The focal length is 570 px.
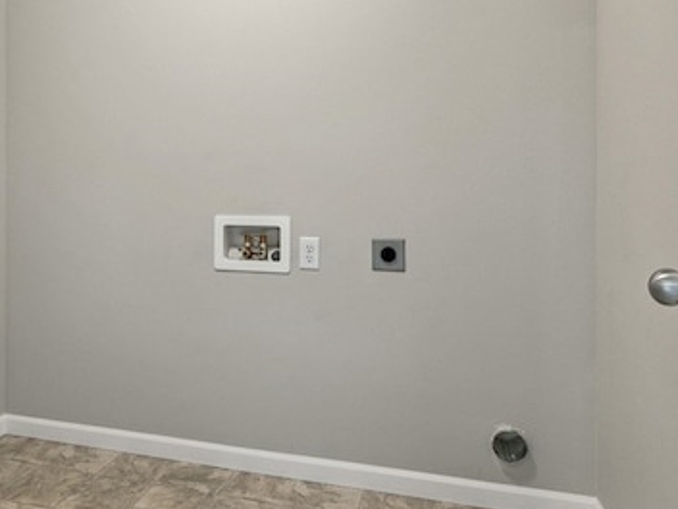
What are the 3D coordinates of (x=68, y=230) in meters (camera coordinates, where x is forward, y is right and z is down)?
(2.31, -1.17, -0.10)

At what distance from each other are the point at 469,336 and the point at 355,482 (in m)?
0.68

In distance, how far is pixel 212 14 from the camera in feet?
6.92

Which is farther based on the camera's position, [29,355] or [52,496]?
[29,355]

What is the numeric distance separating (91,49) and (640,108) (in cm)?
199

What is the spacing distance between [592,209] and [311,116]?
100cm

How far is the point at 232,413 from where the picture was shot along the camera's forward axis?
7.42ft

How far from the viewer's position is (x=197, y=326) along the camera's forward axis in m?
2.26

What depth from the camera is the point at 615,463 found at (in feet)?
6.00

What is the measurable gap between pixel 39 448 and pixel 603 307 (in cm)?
221

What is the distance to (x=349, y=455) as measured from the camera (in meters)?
2.20

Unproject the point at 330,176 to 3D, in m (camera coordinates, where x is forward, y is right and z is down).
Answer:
(2.11, -0.04, -0.29)

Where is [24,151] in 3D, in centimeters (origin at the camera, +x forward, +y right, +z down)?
(231, -139, -45)

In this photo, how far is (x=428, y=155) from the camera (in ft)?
6.70

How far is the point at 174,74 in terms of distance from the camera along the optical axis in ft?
7.10

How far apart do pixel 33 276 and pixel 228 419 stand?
3.46 feet

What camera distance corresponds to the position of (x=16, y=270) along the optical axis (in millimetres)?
2373

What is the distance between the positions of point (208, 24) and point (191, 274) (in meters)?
1.00

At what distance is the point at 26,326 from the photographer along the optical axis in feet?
7.82
